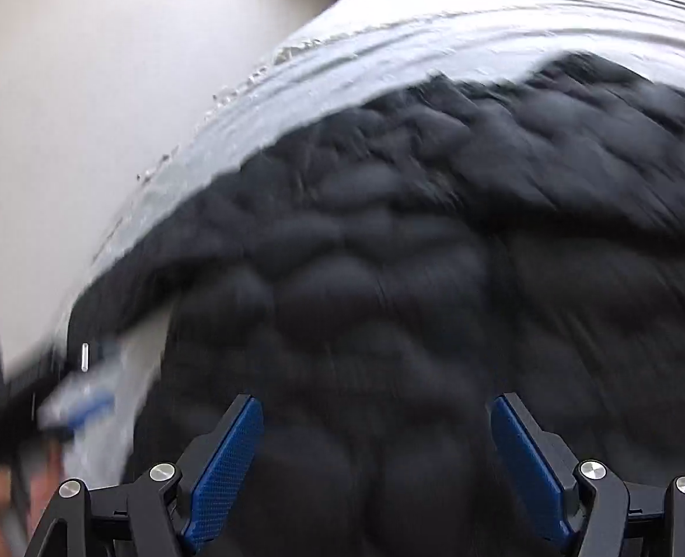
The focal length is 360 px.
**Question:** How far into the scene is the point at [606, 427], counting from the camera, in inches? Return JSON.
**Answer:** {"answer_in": 4.3}

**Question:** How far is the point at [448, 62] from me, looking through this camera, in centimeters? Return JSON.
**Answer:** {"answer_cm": 41.4}

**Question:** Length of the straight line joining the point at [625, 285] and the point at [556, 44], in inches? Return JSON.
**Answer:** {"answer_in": 17.0}

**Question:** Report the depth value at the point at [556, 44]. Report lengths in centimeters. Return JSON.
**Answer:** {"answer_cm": 35.8}

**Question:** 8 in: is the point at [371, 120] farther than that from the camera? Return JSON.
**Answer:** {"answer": true}

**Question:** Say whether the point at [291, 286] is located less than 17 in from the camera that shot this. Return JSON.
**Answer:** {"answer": true}

